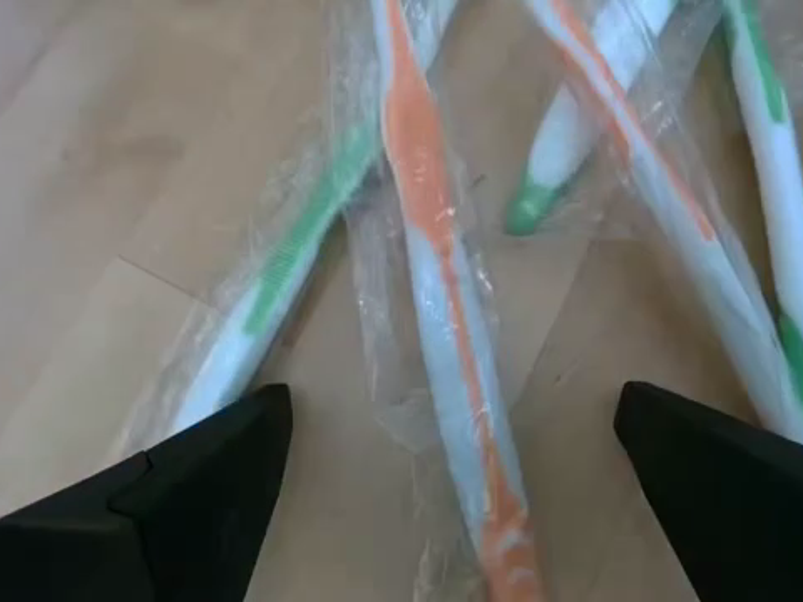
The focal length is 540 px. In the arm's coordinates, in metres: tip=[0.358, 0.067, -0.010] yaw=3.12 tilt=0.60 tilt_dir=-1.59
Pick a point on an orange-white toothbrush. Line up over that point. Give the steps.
Orange-white toothbrush: at (442, 303)
Where the gripper would land: (454, 401)
Offset right in the image ≈ -0.003 m
Offset up in the image ≈ 0.018 m
Image right, in the arm's axes = (cos(yaw), sin(yaw)) = (cos(3.12), sin(3.12)) = (-1.000, 0.022)
Image up, in the arm's axes = (-sin(yaw), cos(yaw)) = (-0.022, -1.000)
Move = offset right × image right + offset up × image up = -0.003 × (-1.000, 0.022) + 0.018 × (-0.022, -1.000) = (0.003, -0.018) m
Goal = tip + move = (0.358, 0.067) + (0.003, -0.018) = (0.361, 0.049) m
Length of the move = √(0.003² + (-0.018)²) = 0.018 m
Already lined up (within 0.02 m)? 0.018 < 0.02, so yes
